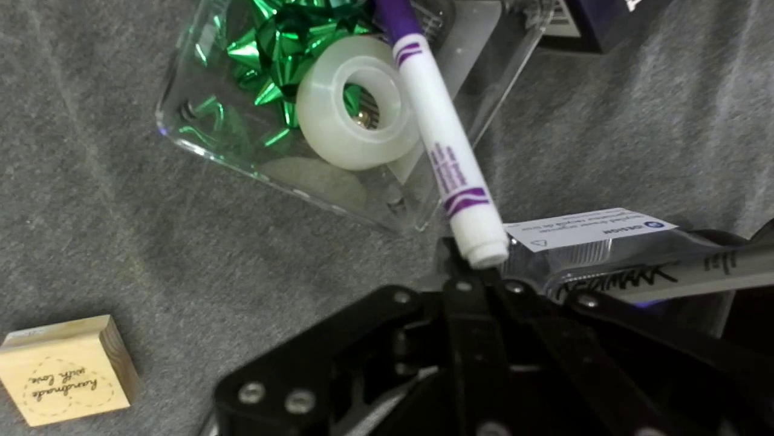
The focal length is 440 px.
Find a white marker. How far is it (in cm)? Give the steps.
Position in the image: (444, 133)
Edge pixels: (421, 138), (461, 124)
Apparent size = √((461 − 421)² + (138 − 124)²) = 42 px
Real size ≈ 1.5 cm
Depth = focal length × real size / apparent size = 440 × 1.5 / 42 = 15.7 cm
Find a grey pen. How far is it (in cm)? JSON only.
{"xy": [677, 273], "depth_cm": 17.9}
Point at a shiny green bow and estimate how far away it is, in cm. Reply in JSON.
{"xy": [284, 48], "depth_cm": 18.7}
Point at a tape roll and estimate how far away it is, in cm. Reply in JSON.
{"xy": [320, 109], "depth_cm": 18.4}
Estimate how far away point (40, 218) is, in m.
0.221
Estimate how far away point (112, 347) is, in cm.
23.9
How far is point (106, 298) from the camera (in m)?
0.243
